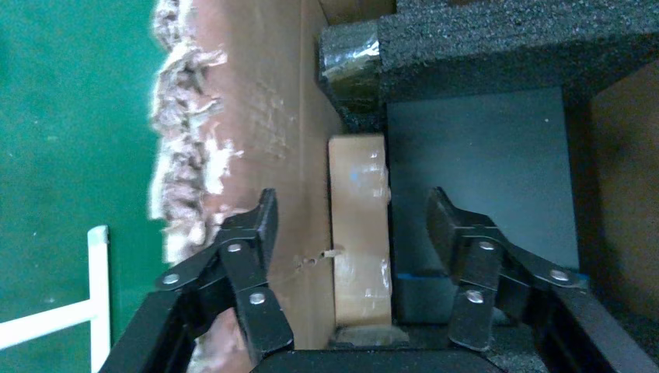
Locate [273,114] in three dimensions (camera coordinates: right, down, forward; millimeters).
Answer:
(-35, -48, 212)

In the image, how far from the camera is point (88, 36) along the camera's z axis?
15.59 inches

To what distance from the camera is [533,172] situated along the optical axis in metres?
0.331

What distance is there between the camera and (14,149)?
1.396 ft

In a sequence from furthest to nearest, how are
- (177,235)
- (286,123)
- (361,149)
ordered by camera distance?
(361,149) → (286,123) → (177,235)

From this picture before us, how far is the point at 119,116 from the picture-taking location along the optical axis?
0.396 metres

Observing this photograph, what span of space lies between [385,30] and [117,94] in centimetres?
31.9

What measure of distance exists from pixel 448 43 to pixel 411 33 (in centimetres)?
2.9

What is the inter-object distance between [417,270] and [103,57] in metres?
0.434

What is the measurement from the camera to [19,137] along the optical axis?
42.3cm

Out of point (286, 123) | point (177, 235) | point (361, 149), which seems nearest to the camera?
point (177, 235)

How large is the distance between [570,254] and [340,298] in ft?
0.743

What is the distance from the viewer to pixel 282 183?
0.218m

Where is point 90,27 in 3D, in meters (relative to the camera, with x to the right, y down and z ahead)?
(-0.283, -0.192, 0.395)

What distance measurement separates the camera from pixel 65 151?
0.411 meters

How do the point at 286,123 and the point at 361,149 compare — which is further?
the point at 361,149

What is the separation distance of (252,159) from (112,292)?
35.3cm

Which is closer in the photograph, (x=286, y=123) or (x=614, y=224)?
(x=286, y=123)

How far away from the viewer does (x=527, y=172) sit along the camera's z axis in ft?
1.091

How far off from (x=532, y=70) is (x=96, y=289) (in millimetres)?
526

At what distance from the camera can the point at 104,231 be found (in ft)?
1.330

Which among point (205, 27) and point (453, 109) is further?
point (453, 109)

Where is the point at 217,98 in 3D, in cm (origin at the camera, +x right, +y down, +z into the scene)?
(-5.2, -4.3, 15.6)
